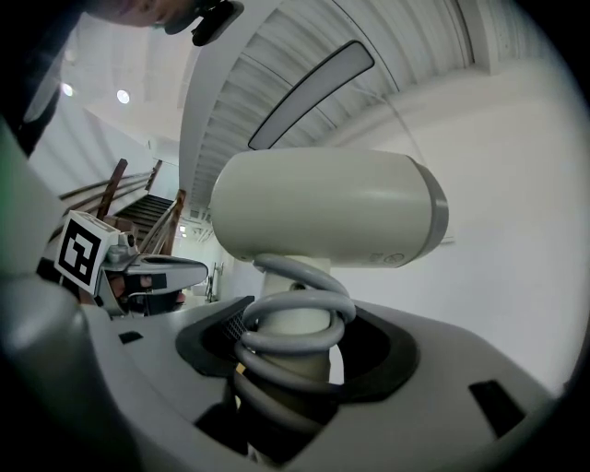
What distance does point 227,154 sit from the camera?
1631 millimetres

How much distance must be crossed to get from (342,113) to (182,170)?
2.257m

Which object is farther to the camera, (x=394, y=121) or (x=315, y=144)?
(x=315, y=144)

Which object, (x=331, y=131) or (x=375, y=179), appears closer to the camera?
(x=375, y=179)

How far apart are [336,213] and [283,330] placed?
7.0cm

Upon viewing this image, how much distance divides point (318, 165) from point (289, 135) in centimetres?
163.1

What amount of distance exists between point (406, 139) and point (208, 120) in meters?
1.764

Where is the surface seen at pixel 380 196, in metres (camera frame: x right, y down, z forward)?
(0.044, -0.019, 0.064)

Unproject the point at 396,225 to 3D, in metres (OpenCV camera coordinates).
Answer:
(0.055, -0.005, 0.067)

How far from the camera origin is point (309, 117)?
3.618 feet

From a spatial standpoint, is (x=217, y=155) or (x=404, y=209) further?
(x=217, y=155)

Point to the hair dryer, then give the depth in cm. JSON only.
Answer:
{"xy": [328, 214], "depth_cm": 6.9}

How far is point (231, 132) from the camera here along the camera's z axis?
4.208 feet

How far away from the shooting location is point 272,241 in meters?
0.080

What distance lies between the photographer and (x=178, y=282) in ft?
0.434

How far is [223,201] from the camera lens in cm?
7.6

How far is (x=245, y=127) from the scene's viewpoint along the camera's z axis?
1241 millimetres

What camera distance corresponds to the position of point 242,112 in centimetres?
106.1
